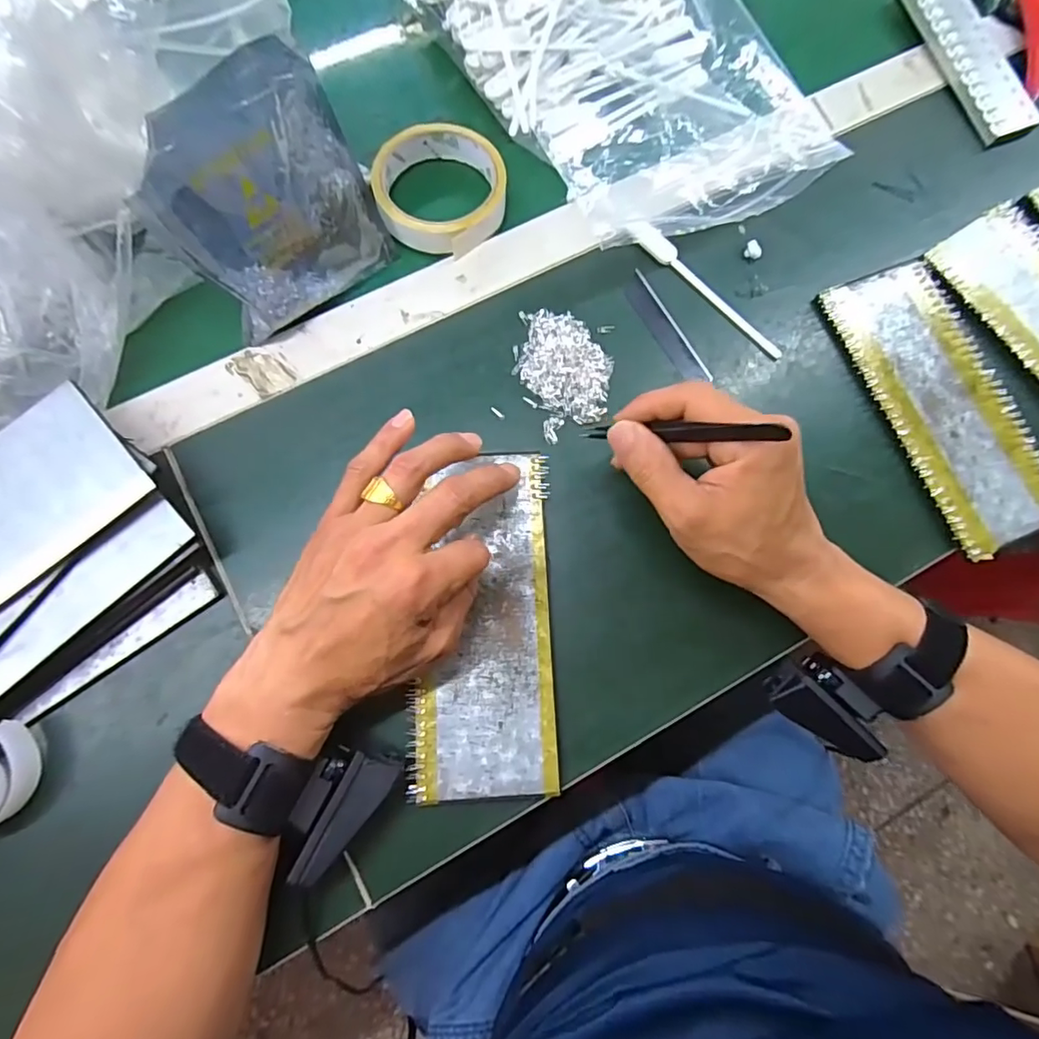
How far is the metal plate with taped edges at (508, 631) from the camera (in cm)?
32.6
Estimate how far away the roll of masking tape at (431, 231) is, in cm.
38.2
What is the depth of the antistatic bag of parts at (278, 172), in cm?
31.8
